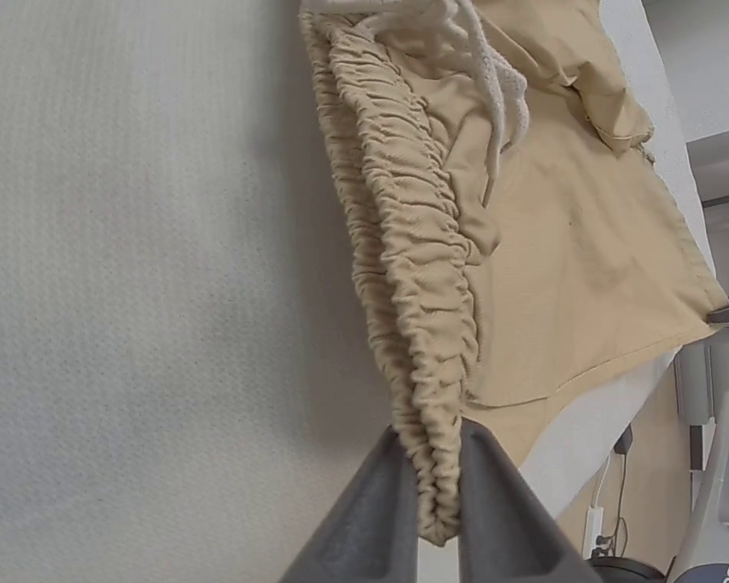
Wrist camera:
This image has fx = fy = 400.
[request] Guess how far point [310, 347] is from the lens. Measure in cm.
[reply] 13.6
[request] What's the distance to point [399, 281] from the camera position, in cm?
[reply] 8.4
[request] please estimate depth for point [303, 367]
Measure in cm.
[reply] 13.4
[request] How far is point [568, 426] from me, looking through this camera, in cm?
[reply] 24.3
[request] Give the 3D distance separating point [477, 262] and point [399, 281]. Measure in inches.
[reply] 1.1
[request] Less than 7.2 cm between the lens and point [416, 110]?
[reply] no
